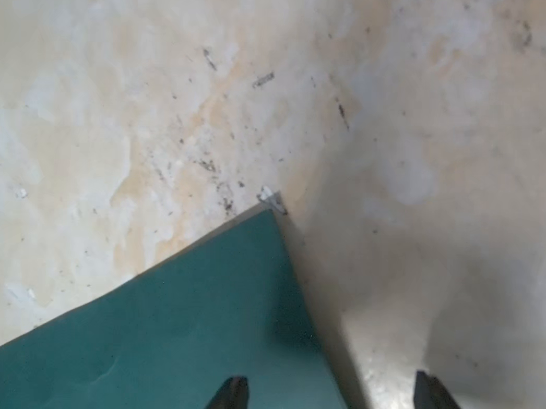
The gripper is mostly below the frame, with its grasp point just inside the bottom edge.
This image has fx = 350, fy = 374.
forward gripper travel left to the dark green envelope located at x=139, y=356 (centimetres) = 3.5
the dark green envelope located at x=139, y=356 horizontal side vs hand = left
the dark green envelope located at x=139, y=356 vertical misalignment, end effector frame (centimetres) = 2.6 down
